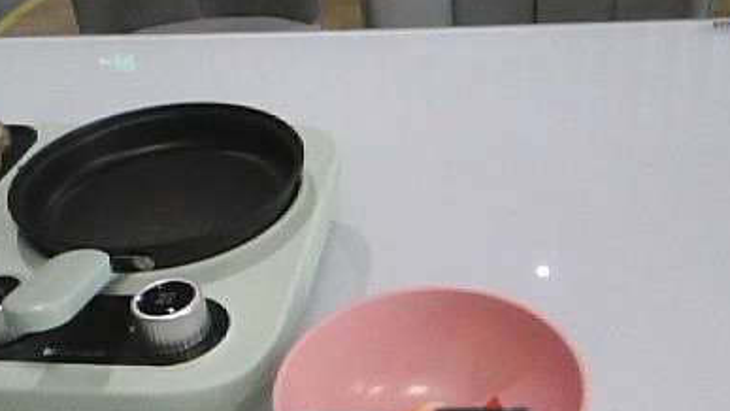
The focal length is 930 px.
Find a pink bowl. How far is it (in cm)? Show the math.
Pixel: (402, 349)
Edges: (285, 358), (582, 370)
Span in the image = sqrt((582 - 285)^2 + (370 - 358)^2) = 297 px
True span: about 12.8 cm
Depth = focal length * true span / span in the image = 930 * 12.8 / 297 = 40.1 cm
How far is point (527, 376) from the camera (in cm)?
42.3
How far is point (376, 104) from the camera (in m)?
0.754
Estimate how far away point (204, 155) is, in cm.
58.0
